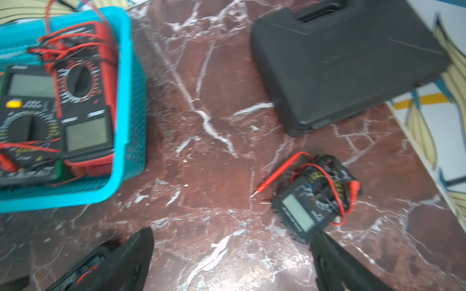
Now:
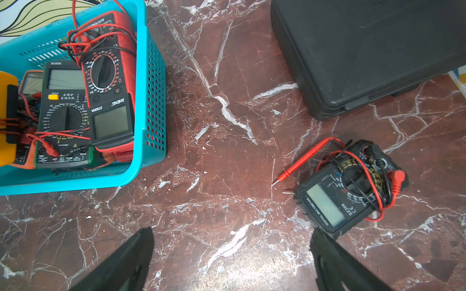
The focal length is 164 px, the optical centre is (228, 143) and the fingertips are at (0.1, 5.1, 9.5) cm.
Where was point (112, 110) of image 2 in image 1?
[88, 121]
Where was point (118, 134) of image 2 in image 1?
[94, 147]
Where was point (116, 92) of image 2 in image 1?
[93, 103]
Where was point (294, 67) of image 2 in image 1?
[270, 89]
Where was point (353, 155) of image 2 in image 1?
[320, 168]
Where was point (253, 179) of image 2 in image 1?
[233, 191]
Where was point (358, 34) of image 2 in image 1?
[321, 67]
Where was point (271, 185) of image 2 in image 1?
[250, 196]
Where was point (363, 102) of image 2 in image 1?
[327, 123]
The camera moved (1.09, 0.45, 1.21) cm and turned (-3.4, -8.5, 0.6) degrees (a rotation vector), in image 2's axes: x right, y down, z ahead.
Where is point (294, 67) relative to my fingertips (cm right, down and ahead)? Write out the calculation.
Match in image 1: (270, 89)
Lens distortion: small
Without the rotation = (270, 89) rotated by (3.4, 8.5, -0.6) degrees = (298, 74)
Shift in y = 74 - 67 = 7 px, too small to triangulate
Depth by eye ≈ 25.0 cm
Right of the camera ≈ 10.0 cm
Down from the camera ≈ -10.8 cm
From the fingertips = (right, down, depth) - fingertips = (10.0, -10.8, 25.0) - (0.1, 5.1, 9.5) = (9.9, -15.9, 15.5) cm
Between the fingers? no
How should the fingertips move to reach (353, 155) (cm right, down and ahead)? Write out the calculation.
Match in image 1: (320, 168)
Lens distortion: small
Without the rotation = (320, 168) rotated by (3.4, 8.5, -0.6) degrees = (355, 159)
Shift in y = 159 - 155 = 4 px, too small to triangulate
Depth by eye ≈ 20.0 cm
Right of the camera = (x - centre x) * depth / focal length = (353 - 228) * 20.0 / 164 = 15.2 cm
Down from the camera = (y - centre y) * depth / focal length = (155 - 143) * 20.0 / 164 = 1.5 cm
From the fingertips = (right, down, depth) - fingertips = (15.2, 1.5, 20.0) - (0.1, 5.1, 9.5) = (15.1, -3.6, 10.5) cm
Between the fingers? no
